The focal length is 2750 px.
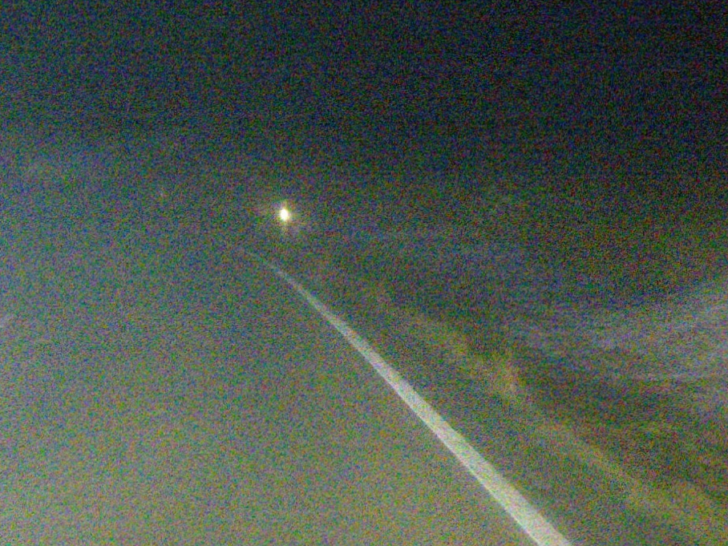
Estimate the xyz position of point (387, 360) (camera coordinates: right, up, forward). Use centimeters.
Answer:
(19, -73, 2315)

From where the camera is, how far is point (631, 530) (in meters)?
11.8

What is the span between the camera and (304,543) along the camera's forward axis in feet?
39.1

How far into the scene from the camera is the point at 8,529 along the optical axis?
39.6ft

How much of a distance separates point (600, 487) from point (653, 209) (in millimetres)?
29827

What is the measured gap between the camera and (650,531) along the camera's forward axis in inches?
465

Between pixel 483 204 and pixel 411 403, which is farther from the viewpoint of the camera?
pixel 483 204

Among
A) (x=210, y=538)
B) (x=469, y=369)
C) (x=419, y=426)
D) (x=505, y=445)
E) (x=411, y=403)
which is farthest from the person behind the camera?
(x=469, y=369)

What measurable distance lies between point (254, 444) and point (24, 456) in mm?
1388

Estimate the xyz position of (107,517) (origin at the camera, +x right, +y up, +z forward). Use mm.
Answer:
(-1162, -1100, 12426)

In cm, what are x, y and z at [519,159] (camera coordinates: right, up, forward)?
(350, 254, 6221)

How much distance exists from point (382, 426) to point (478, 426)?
65 cm

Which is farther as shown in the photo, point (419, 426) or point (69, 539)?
point (419, 426)

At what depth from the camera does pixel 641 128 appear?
4295cm

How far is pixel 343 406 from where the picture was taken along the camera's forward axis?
18.4 metres

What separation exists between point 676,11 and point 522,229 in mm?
13902

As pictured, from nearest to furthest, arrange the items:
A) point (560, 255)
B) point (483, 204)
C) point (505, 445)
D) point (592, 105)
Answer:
point (505, 445) < point (560, 255) < point (592, 105) < point (483, 204)

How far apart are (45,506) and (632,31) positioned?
110 feet

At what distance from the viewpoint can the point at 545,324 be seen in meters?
27.8

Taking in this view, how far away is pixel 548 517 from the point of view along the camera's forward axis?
12.6m

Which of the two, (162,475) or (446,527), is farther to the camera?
(162,475)

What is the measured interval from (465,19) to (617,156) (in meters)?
21.3

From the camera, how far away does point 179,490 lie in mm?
13930
